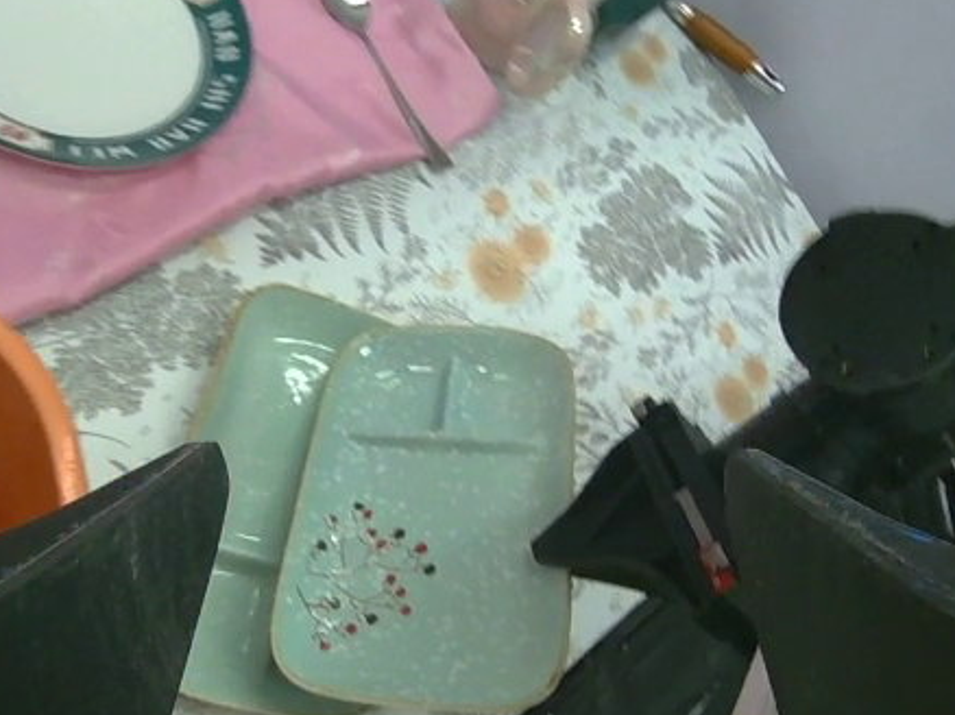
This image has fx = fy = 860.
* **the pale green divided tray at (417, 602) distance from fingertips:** 26.4cm.
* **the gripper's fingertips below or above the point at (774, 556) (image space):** Above.
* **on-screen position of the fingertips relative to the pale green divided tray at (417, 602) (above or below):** Above.
